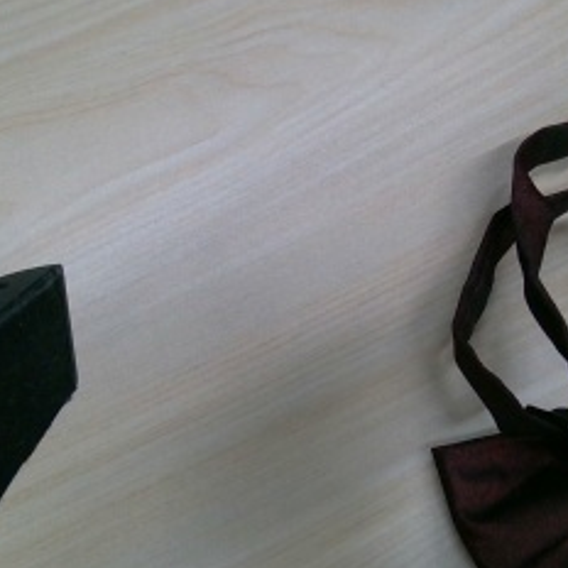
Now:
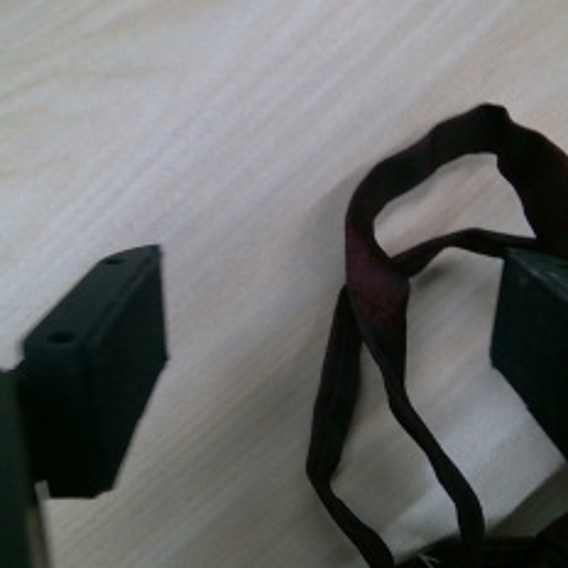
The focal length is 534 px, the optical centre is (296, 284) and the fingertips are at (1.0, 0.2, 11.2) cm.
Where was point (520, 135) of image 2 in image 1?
out of view
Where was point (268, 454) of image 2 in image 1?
[413, 325]
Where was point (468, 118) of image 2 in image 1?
out of view
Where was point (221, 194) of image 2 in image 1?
[408, 134]
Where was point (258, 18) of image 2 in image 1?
[459, 16]
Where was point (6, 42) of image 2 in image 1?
out of view
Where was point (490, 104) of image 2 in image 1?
out of view
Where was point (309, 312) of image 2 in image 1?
[462, 232]
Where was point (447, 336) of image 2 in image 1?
[565, 275]
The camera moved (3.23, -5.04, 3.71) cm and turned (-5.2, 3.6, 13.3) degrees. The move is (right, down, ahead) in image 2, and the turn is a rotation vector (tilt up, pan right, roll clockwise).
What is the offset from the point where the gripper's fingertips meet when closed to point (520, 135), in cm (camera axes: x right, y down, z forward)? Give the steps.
In image 1: out of view, so can't triangulate
Depth by eye ≈ 12.4 cm
Right of the camera = (x - centre x) · depth / focal length = (520 - 296) · 12.4 / 534 = 5.2 cm
Down from the camera = (y - centre y) · depth / focal length = (135 - 284) · 12.4 / 534 = -3.5 cm
Offset = (right, down, depth) - fingertips = (5.2, -3.5, 12.4) - (1.0, 0.2, 11.2) = (4.2, -3.7, 1.2) cm
Would the fingertips close on that exact spot? no
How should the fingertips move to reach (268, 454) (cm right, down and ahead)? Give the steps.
In image 1: (413, 325)
Lens distortion: small
Corrected for the turn = (413, 325) rotated by (5.2, -3.6, -13.3) degrees = (379, 253)
Disparity in y = 253 - 454 = -201 px
Pixels from centre = 253 - 284 = -31 px
Depth = (focal length · move down - pixels from centre · move ahead) / disparity = (534 · (-5.04) - (-31) · 3.71) / (-201) = (-2691.36 - (-115.01)) / (-201) = -2576.35 / (-201) = 12.8 cm
Right of the camera = (x - centre x) · depth / focal length = (268 - 296) · 12.8 / 534 = -0.7 cm
Down from the camera = (y - centre y) · depth / focal length = (454 - 284) · 12.8 / 534 = 4.1 cm
Offset = (right, down, depth) - fingertips = (-0.7, 4.1, 12.8) - (1.0, 0.2, 11.2) = (-1.7, 3.9, 1.6) cm
Would the fingertips close on that exact spot? no
